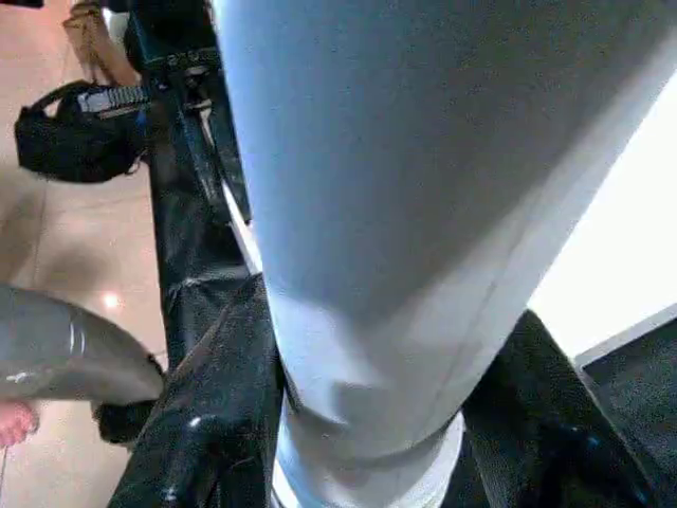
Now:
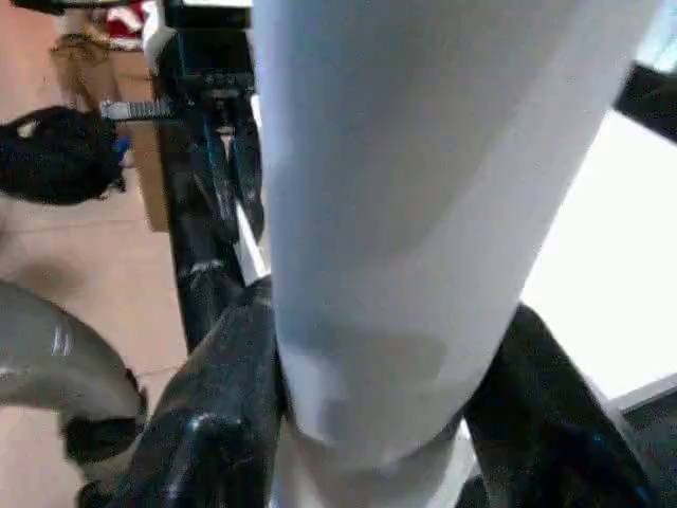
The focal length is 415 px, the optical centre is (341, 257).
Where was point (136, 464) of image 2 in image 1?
on the gripper
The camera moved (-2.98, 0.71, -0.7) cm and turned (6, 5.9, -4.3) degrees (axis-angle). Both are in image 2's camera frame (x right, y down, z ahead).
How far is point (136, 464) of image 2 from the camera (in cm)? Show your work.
Match in image 1: it moves with the camera, so can't triangulate
Depth by eye: about 5.3 cm
